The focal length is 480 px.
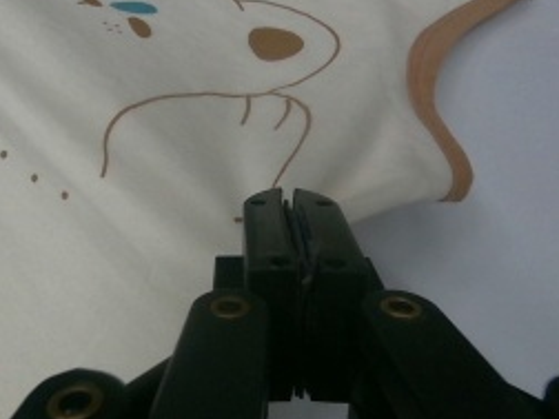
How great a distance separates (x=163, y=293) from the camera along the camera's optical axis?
0.138 meters

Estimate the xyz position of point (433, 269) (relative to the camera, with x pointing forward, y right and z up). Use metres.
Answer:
(0.161, 0.050, -0.019)

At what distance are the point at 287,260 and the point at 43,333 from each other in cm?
9.7

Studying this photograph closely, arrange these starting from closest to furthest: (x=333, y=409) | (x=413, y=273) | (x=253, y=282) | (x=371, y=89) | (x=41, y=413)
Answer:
(x=41, y=413)
(x=253, y=282)
(x=333, y=409)
(x=413, y=273)
(x=371, y=89)

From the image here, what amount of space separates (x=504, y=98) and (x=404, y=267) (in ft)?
0.277

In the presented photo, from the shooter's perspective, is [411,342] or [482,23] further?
[482,23]

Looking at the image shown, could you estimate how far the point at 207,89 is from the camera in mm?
179

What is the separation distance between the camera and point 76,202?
155 millimetres

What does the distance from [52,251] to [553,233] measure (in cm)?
16.6

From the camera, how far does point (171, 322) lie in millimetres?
134

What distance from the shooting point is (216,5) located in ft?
0.655

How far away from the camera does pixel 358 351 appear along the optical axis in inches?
2.96

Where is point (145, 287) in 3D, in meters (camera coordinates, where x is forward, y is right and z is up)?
(0.139, -0.040, -0.023)

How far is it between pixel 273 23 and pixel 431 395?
0.174 meters

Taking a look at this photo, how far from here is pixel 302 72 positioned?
188 mm

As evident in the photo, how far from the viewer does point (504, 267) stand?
0.164 metres

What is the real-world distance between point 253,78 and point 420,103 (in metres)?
0.063

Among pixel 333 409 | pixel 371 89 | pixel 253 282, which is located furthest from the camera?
pixel 371 89

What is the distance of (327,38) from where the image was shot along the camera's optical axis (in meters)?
0.196

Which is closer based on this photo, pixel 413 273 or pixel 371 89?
pixel 413 273

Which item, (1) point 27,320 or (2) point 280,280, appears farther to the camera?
(1) point 27,320

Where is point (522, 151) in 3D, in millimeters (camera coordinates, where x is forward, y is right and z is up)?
(184, 89, 21)
